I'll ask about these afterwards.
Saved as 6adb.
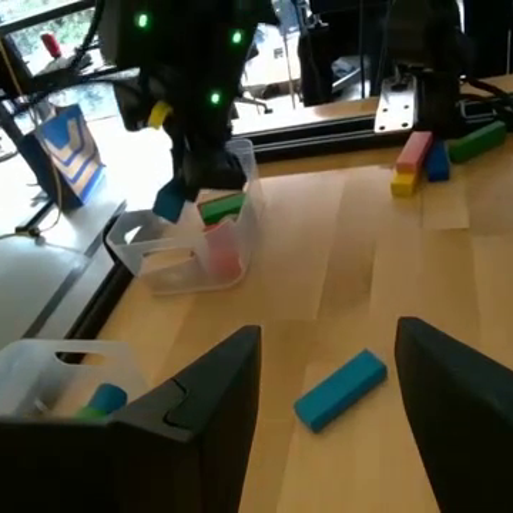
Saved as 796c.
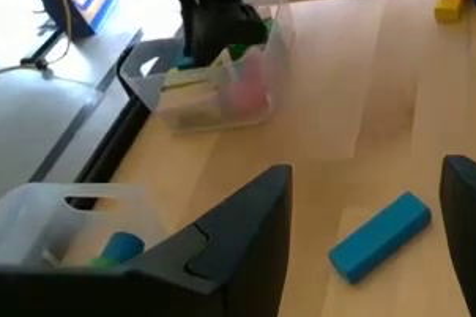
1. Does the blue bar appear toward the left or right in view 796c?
right
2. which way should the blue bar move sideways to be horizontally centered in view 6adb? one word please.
left
